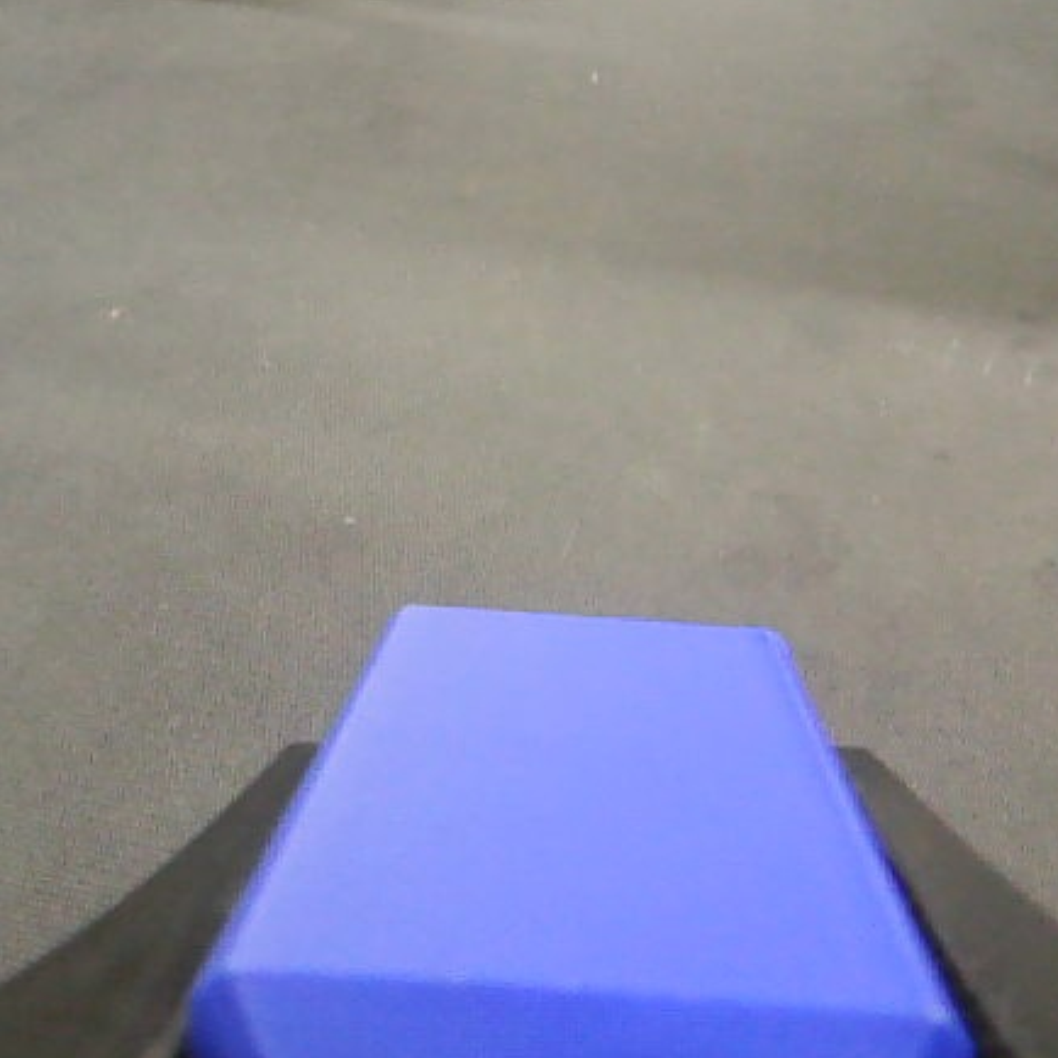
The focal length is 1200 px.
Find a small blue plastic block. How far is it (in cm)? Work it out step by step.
Location: (574, 908)
Edge pixels: (254, 882), (891, 882)
Size in pixels = 891 − 254 = 637 px
Actual size ≈ 4.7 cm
Depth = focal length × actual size ÷ size in pixels = 1200 × 4.7 ÷ 637 = 8.9 cm
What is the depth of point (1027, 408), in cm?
57.5
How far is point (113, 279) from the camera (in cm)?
58.7
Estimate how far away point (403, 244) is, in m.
0.644
